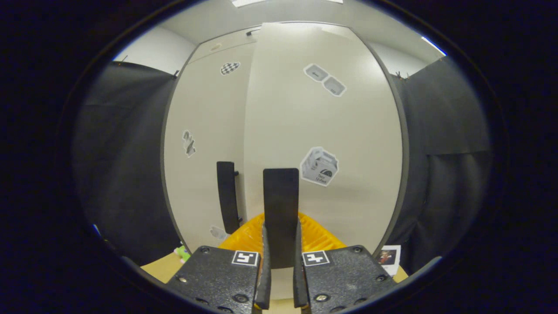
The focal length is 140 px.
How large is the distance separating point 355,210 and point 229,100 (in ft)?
0.969

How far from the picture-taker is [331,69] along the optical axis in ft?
0.506

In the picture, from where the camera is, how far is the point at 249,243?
8.2 centimetres

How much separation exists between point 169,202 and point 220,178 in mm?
224

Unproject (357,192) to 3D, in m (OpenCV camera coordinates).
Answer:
(0.103, 0.048, 0.161)

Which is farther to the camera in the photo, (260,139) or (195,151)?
(195,151)

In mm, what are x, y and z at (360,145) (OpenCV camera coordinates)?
(104, -22, 158)

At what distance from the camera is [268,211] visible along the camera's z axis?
0.124 m

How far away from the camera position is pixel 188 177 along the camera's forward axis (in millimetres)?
246

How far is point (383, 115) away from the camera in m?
0.146

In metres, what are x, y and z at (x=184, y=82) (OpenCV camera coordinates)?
(-0.248, -0.230, 0.242)

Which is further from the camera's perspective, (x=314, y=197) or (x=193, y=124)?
(x=193, y=124)

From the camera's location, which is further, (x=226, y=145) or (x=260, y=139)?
(x=226, y=145)

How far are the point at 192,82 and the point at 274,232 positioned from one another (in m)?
0.378

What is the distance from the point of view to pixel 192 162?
243 mm

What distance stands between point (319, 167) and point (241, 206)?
0.155m

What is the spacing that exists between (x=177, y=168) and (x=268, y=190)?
0.248 meters

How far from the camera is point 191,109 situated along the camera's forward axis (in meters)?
0.240

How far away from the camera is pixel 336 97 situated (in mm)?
160

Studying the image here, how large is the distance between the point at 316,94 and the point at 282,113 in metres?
0.056

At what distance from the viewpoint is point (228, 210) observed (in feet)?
0.643
